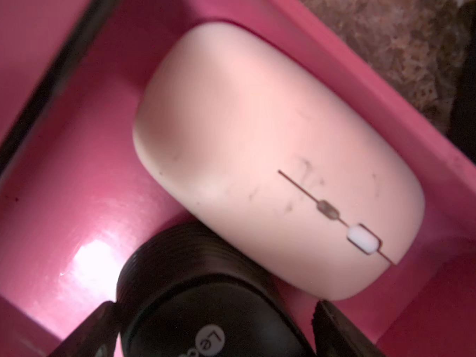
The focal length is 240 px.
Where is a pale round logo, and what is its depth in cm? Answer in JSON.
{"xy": [210, 337], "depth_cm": 7.7}
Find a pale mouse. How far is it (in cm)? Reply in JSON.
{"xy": [252, 144], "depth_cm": 7.6}
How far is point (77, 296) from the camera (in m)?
0.107
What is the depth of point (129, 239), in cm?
10.4
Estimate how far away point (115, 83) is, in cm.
9.5
